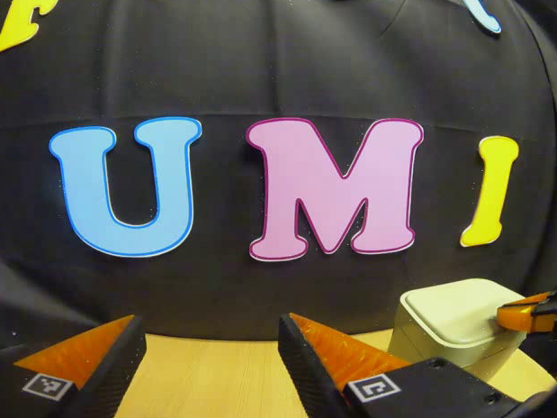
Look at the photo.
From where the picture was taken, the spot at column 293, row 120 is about 50.6 cm away.
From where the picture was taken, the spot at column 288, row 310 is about 61.4 cm away.
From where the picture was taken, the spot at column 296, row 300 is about 60.5 cm away.
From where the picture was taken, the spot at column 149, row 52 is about 45.0 cm away.
